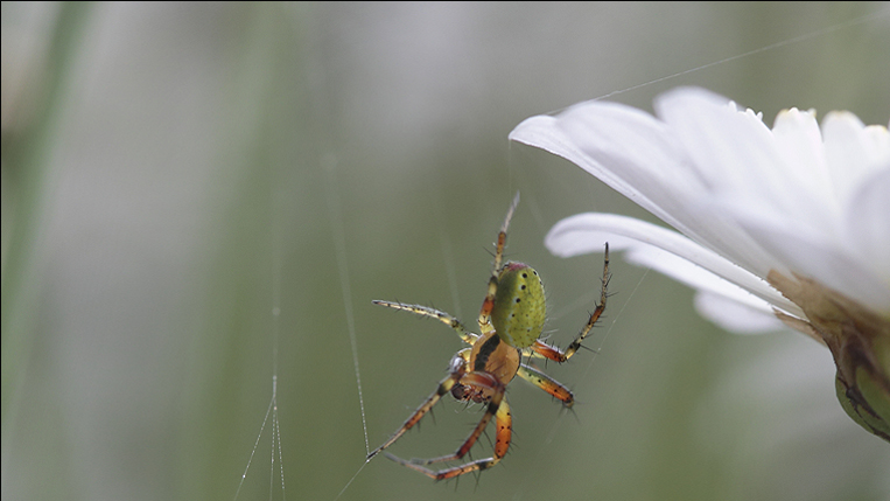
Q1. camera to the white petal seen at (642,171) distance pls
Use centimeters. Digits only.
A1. 6

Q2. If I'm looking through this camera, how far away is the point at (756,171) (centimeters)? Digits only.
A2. 6

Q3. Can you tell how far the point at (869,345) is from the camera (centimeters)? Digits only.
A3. 6

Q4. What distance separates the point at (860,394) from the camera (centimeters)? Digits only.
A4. 6

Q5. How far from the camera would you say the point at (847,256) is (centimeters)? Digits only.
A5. 6

